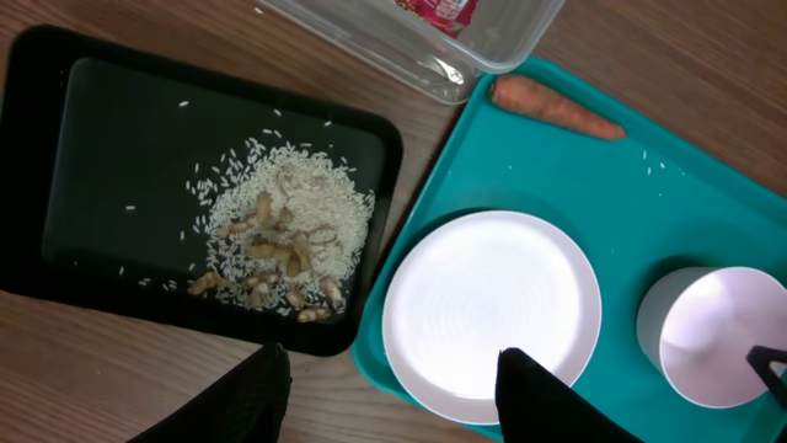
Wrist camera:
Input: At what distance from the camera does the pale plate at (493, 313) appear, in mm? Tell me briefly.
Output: About 347 mm from the camera.
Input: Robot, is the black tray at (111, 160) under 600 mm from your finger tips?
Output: Yes.
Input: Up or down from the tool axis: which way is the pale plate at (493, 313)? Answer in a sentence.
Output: To aim directly at the pale plate at (493, 313), the end effector must shift, in its own frame, down.
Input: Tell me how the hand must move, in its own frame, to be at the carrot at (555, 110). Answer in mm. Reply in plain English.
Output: 125 mm right, 15 mm up and 246 mm forward to reach the carrot at (555, 110).
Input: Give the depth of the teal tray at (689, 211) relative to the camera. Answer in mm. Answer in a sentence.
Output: The depth is 355 mm.
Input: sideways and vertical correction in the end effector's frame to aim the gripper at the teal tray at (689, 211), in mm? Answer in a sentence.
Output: In the gripper's frame, pointing the fingers straight at the teal tray at (689, 211) calls for a shift of 264 mm right and 74 mm down.
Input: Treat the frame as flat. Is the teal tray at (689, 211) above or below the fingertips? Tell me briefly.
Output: In the frame, the teal tray at (689, 211) is above the fingertips.
